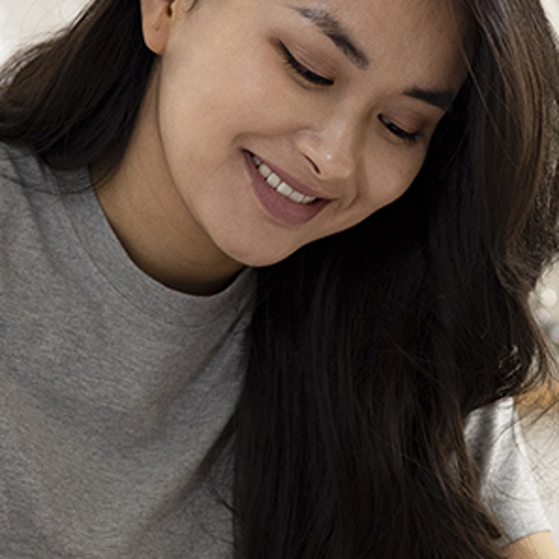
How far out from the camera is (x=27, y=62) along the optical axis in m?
1.34

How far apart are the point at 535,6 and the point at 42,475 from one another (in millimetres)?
517

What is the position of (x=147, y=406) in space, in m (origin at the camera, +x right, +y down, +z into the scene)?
(-0.11, 0.10, 1.22)

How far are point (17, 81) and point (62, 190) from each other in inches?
5.6

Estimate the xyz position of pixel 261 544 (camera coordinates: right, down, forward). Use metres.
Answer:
(-0.01, 0.21, 1.22)

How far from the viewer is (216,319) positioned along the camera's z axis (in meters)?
1.27

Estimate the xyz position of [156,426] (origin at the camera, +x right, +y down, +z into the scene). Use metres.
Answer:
(-0.10, 0.12, 1.23)

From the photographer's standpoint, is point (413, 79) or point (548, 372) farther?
point (548, 372)

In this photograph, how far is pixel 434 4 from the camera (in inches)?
43.2

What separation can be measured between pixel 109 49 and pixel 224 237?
0.21 m

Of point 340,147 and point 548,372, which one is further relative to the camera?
point 548,372

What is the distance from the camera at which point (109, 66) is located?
4.13ft

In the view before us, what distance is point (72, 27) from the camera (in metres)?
1.29

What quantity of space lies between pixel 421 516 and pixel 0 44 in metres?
2.55

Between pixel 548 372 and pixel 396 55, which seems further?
pixel 548 372

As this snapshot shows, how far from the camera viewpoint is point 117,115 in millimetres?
1274

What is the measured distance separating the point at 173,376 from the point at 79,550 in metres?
0.16

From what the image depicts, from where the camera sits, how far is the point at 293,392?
127cm

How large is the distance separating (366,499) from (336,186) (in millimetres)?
262

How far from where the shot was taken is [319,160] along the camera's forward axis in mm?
1096

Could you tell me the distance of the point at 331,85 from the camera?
110 centimetres
